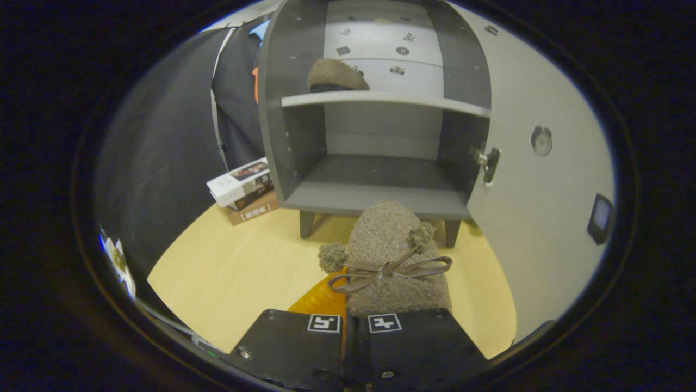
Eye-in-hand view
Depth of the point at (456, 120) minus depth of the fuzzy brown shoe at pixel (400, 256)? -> 0.201 metres
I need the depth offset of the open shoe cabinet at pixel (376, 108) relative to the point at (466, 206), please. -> 0.158 metres
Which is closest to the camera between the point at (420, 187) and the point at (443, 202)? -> the point at (443, 202)
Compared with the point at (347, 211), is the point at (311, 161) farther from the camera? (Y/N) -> Y
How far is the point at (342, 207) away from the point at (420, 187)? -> 0.173 metres
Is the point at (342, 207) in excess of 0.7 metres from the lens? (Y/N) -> N
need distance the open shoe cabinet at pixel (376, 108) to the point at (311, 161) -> 0.255 metres
